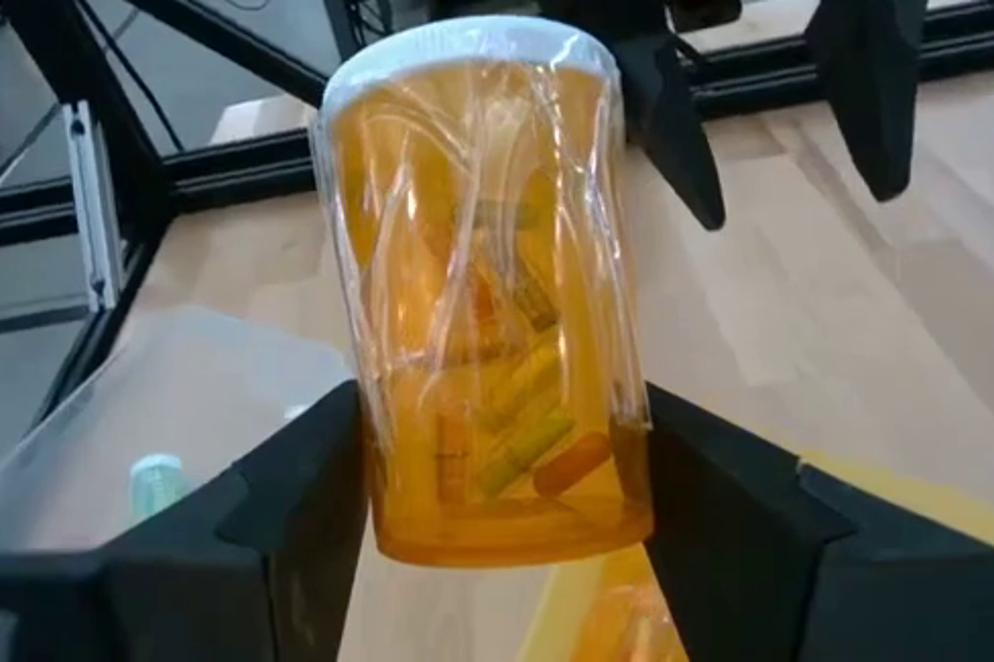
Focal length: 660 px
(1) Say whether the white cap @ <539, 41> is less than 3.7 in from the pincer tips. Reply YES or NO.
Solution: YES
